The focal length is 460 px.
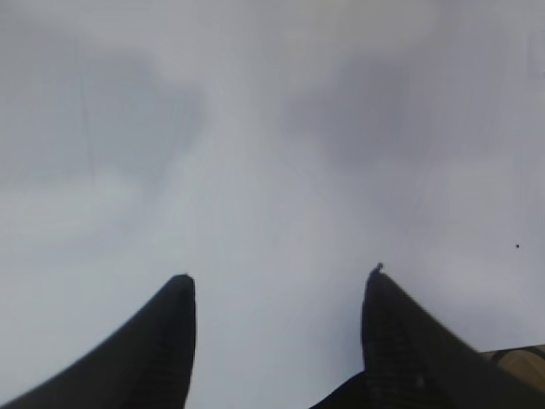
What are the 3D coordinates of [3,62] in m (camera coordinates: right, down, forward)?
(-0.134, -0.071, 0.228)

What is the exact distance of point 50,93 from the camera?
0.23 metres

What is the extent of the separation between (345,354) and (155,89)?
191 mm

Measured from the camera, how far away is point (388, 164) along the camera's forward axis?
27.7 cm

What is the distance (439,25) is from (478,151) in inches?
3.18

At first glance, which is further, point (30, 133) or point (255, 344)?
point (255, 344)

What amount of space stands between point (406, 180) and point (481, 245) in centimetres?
6.7

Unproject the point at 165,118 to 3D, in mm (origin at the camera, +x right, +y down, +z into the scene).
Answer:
(-58, -47, 247)

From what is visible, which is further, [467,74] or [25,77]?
[467,74]

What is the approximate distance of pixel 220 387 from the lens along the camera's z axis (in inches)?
10.68

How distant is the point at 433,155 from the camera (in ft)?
0.93

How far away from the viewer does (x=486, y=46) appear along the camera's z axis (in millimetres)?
279

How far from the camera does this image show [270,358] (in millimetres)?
275

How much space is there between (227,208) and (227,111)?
0.05m

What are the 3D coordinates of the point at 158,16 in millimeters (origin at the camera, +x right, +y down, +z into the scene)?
(-60, -99, 239)

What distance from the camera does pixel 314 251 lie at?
0.27m

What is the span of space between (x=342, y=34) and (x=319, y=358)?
0.628 ft

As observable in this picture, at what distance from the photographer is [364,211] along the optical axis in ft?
0.91

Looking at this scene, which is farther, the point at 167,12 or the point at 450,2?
the point at 450,2

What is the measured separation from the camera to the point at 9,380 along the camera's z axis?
0.25 m

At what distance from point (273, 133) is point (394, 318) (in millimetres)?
178
